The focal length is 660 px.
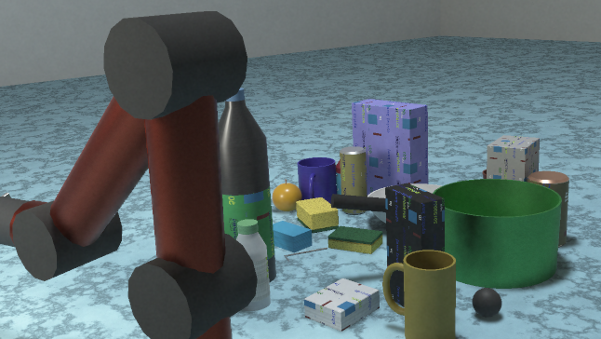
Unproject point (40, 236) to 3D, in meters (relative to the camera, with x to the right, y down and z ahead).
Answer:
(-0.309, 0.079, 0.790)

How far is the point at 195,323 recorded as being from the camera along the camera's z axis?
0.632 metres

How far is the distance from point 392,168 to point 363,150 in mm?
106

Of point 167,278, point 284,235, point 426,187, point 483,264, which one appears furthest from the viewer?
point 426,187

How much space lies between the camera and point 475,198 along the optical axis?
3.817ft

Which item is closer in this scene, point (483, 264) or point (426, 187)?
point (483, 264)

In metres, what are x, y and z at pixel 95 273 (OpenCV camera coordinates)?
(-0.355, 0.179, 1.148)

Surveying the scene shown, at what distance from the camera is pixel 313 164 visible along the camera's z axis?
1.465 m

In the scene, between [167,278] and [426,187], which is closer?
[167,278]

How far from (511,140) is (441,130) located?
2.874 ft

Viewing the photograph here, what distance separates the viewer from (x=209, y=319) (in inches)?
25.56

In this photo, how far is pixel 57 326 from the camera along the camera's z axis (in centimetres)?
96.8

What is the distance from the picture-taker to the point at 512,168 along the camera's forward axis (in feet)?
3.796

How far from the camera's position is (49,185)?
67.52 inches

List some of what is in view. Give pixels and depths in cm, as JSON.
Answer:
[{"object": "sponge", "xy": [317, 215], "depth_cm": 126.6}, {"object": "can", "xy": [353, 174], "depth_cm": 133.2}, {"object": "block", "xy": [291, 237], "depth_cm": 117.9}]

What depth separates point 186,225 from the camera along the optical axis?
2.070 ft

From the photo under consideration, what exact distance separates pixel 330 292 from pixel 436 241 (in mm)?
172

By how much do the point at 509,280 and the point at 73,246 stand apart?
2.049ft
